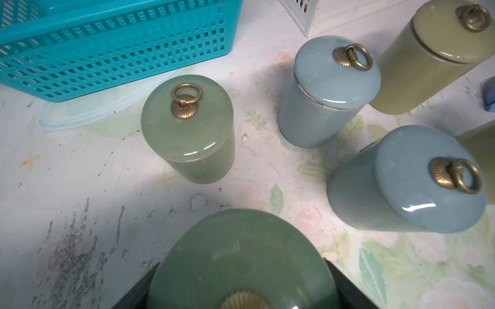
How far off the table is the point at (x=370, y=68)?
It's 95 mm up.
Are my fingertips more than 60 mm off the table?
yes
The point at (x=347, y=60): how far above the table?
It's 97 mm up.
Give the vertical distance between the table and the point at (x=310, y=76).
Its height is 89 mm.
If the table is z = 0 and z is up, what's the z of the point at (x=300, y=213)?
It's 0 mm up.
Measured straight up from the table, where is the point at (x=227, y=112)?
Its height is 85 mm.
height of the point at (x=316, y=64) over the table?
It's 92 mm up.
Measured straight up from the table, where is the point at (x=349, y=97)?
Its height is 88 mm.
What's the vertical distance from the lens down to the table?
It's 209 mm up.
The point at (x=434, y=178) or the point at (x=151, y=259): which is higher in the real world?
The point at (x=434, y=178) is higher.
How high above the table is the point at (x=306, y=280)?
It's 136 mm up.
